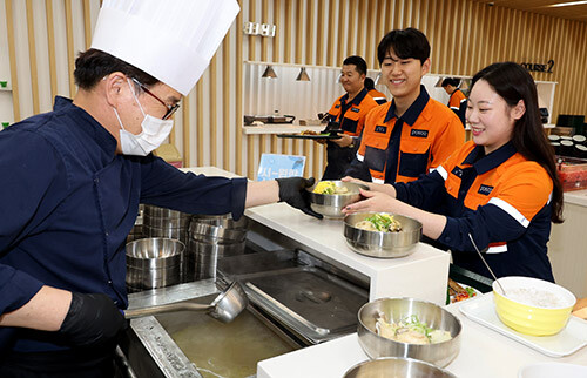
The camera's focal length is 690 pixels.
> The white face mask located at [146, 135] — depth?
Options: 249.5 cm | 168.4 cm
168.4 cm
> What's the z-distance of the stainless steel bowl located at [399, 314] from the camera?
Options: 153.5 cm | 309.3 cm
153.5 cm
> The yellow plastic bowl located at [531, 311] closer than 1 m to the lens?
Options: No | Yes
No
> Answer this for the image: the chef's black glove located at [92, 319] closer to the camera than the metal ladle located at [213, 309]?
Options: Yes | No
Yes
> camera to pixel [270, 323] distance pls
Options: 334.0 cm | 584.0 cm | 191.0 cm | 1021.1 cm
191.0 cm
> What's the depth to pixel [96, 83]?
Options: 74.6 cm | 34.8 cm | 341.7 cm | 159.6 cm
159.6 cm
